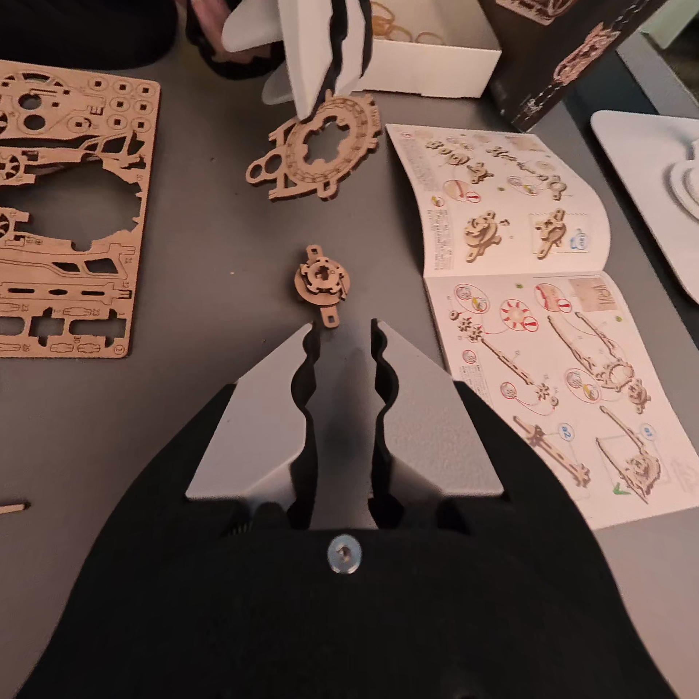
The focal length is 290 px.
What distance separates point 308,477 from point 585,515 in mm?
161

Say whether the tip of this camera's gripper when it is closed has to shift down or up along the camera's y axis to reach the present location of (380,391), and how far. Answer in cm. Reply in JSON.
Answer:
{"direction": "down", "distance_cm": 2.9}

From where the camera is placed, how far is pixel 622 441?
17.0 cm

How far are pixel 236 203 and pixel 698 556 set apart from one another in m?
0.328

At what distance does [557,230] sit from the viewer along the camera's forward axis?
20.3cm

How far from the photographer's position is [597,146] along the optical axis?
274mm

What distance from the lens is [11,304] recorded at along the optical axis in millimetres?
140

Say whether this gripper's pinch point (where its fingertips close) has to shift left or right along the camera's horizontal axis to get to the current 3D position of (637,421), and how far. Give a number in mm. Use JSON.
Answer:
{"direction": "right", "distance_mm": 175}

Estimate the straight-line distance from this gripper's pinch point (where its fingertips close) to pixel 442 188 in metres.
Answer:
0.126

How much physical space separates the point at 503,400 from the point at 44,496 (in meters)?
0.223

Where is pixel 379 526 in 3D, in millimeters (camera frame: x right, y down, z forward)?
(14, 83, 137)

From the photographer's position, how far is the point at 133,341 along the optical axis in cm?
15.0

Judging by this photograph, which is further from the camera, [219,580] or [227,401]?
[227,401]

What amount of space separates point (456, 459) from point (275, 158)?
0.490 feet

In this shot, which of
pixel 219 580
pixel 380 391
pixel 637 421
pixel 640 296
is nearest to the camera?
pixel 219 580

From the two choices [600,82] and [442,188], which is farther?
[600,82]

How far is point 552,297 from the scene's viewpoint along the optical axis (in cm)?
19.8

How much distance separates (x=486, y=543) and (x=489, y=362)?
13.7cm

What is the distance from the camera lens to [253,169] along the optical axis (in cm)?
14.1

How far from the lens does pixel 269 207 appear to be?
19.3cm

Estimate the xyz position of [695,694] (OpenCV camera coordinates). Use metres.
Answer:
(0.156, 0.155, 0.132)

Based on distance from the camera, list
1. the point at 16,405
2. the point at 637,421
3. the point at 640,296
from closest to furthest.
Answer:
the point at 16,405, the point at 637,421, the point at 640,296

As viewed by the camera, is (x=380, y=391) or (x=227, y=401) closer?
(x=227, y=401)

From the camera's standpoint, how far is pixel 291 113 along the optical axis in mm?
228

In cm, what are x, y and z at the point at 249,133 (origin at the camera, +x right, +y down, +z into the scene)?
(-7.3, -15.7, 21.4)

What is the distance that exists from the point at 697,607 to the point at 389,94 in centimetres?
39.2

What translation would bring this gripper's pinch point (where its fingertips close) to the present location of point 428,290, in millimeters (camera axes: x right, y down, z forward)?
(52, -24, 33)
